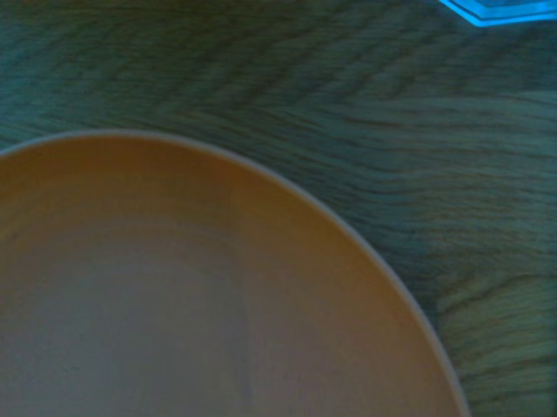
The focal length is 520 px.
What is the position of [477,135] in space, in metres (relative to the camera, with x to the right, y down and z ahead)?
(0.056, -0.022, 0.154)

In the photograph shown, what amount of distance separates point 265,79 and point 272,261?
5.8 cm

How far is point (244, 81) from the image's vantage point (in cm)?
16.8

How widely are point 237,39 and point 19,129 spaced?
0.08m

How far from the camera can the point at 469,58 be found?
0.508ft

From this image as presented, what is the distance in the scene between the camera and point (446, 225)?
0.511 feet

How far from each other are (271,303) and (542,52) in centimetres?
10.8

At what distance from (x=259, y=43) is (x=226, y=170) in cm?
4.4

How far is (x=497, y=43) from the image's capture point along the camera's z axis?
153 mm

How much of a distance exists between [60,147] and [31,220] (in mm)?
29

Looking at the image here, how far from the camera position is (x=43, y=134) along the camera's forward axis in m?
0.18

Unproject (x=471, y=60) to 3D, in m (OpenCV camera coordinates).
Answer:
(0.054, -0.045, 0.155)

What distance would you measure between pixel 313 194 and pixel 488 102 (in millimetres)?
58

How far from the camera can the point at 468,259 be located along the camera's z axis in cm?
15.4

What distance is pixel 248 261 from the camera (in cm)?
16.2

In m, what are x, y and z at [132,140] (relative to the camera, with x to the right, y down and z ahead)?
(-0.047, -0.022, 0.160)

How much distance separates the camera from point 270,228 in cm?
15.8

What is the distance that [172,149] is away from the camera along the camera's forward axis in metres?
0.16
